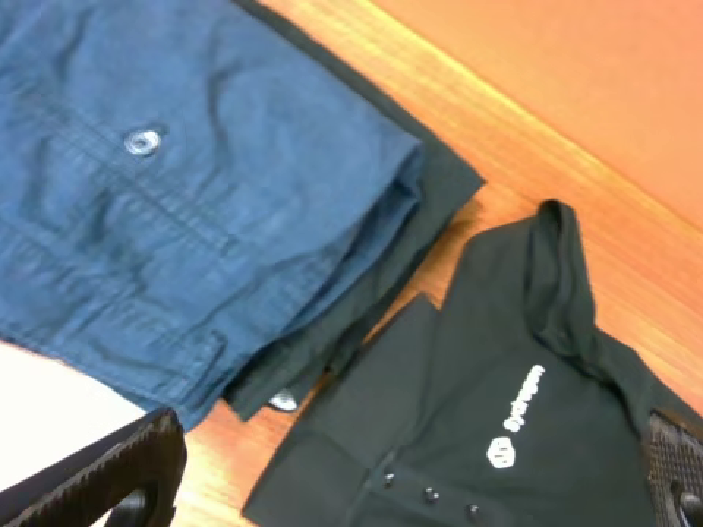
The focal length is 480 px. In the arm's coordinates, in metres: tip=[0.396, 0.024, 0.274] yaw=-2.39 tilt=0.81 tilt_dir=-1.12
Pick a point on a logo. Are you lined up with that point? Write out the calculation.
Logo: pixel (501, 454)
Where the gripper would land if lowered vertically: (302, 419)
Gap right in the picture ≈ 0.162 m
Gap up in the picture ≈ -0.027 m
Picture right, in the arm's axes = (cos(yaw), sin(yaw)) = (cos(-2.39), sin(-2.39)) = (-0.731, -0.683)
Picture up, in the arm's axes = (-sin(yaw), cos(yaw)) = (0.683, -0.731)
Move = gap right * picture right + gap up * picture up = 0.162 * (-0.731, -0.683) + (-0.027) * (0.683, -0.731) = (-0.137, -0.091) m
Target = tip + move = (0.396, 0.024) + (-0.137, -0.091) = (0.259, -0.067) m
Length of the move = sqrt((-0.137)^2 + (-0.091)^2) = 0.164 m
Lined up (within 0.02 m)? 0.164 >= 0.02, so no
